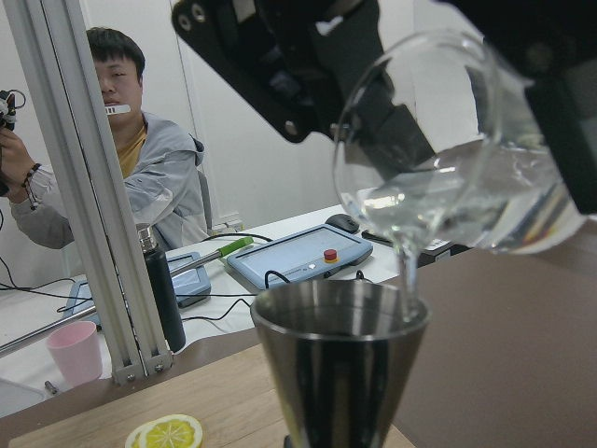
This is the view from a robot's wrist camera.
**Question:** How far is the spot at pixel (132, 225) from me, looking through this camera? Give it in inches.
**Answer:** 18.8 inches

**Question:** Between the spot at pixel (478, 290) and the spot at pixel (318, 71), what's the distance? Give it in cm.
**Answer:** 56.5 centimeters

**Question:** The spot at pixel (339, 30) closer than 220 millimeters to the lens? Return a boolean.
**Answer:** true

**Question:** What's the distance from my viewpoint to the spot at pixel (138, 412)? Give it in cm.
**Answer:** 45.1 centimeters

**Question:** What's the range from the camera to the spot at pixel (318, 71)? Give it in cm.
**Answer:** 14.3 centimeters

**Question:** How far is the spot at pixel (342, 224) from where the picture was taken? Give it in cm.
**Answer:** 117.5 centimeters

